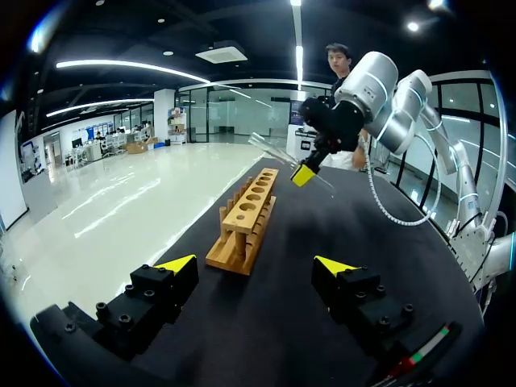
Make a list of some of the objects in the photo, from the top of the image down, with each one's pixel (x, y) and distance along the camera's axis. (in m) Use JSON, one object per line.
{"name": "cardboard box", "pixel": [140, 147], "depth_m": 4.577}
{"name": "wooden test tube rack", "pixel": [243, 222], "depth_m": 0.203}

